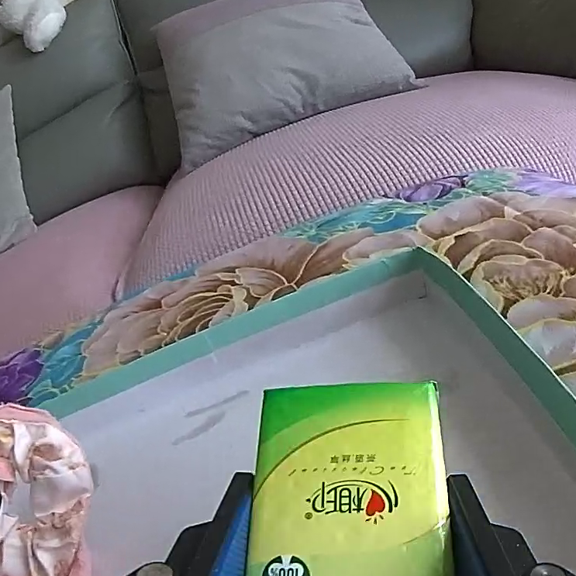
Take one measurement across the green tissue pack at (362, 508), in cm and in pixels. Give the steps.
Physical size: about 4.5 cm
Edge pixels: (251, 510), (447, 507)
Size in the image = sqrt((447 - 251)^2 + (510 - 507)^2) = 196 px
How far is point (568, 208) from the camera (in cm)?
29.2
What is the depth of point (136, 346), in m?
0.315
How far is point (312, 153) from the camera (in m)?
0.537
